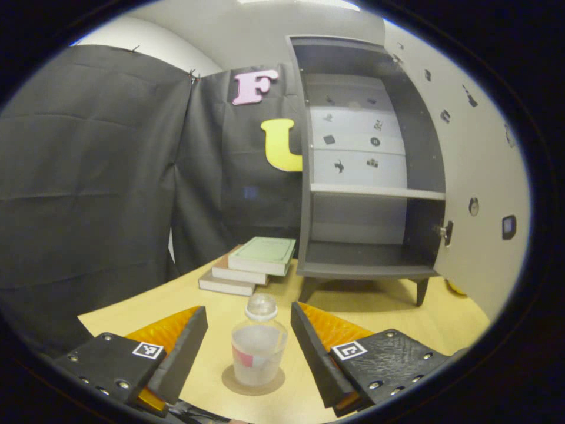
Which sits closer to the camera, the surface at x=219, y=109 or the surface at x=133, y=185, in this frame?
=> the surface at x=133, y=185
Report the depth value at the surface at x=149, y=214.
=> 0.799 m
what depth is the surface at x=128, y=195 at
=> 0.682 m
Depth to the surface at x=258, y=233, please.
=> 0.945 m
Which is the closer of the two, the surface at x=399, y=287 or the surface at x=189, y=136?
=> the surface at x=399, y=287
